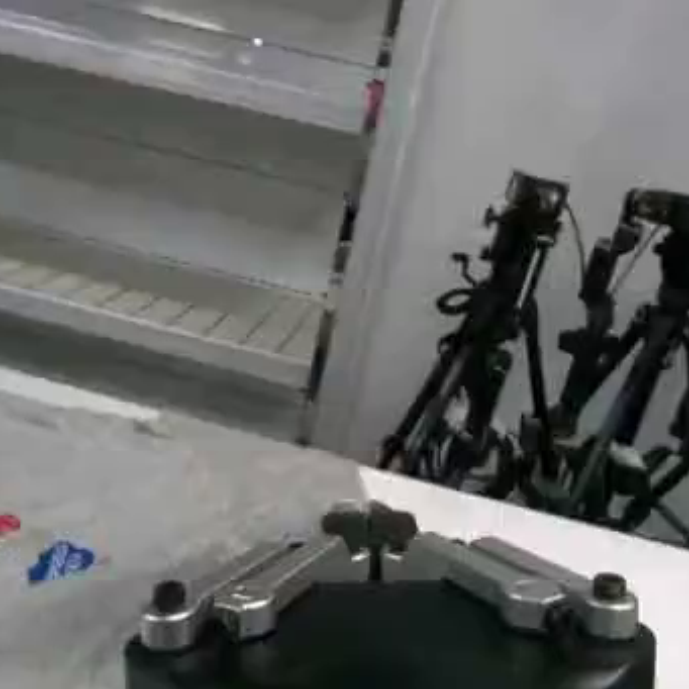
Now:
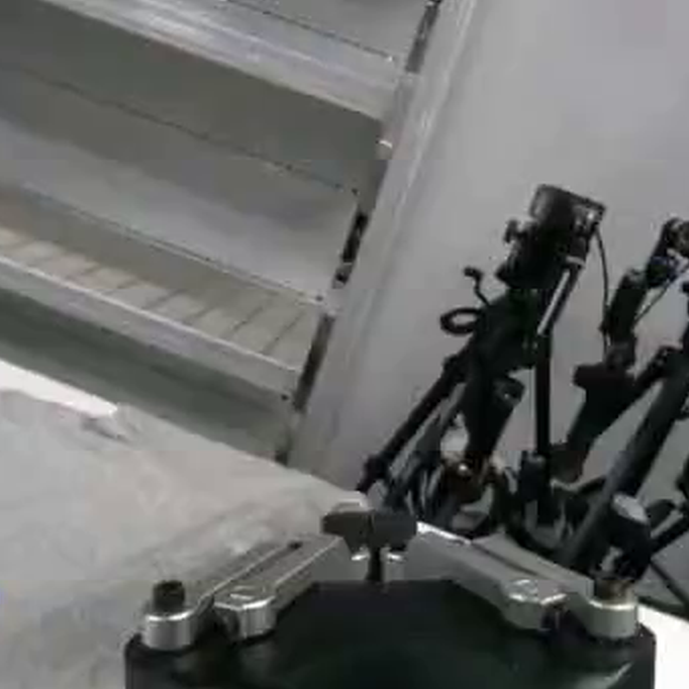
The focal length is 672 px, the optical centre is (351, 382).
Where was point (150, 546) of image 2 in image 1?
[200, 521]
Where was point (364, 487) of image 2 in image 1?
[384, 465]
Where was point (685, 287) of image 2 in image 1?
[657, 249]
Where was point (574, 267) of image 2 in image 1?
[544, 245]
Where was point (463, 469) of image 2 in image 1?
[467, 436]
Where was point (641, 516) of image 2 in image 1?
[639, 463]
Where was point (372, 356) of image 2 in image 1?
[379, 343]
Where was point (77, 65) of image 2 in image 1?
[80, 109]
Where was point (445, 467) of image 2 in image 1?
[452, 436]
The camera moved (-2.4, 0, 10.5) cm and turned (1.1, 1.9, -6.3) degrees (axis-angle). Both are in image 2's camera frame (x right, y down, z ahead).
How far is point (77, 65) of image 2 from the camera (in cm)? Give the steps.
In image 1: (80, 109)
Lens distortion: small
With the camera's turn undone = (80, 109) rotated by (-1.1, -1.9, 6.3) degrees = (87, 91)
Disparity in y = 91 - 65 = 26 px
Pixels from centre = 91 - 382 = -291 px
Depth = (focal length · move down - pixels from centre · move ahead) / disparity = (672 · 0 - (-291) · 10.5) / 26 = (0 - (-3055.5)) / 26 = 3055.5 / 26 = 117.5 cm
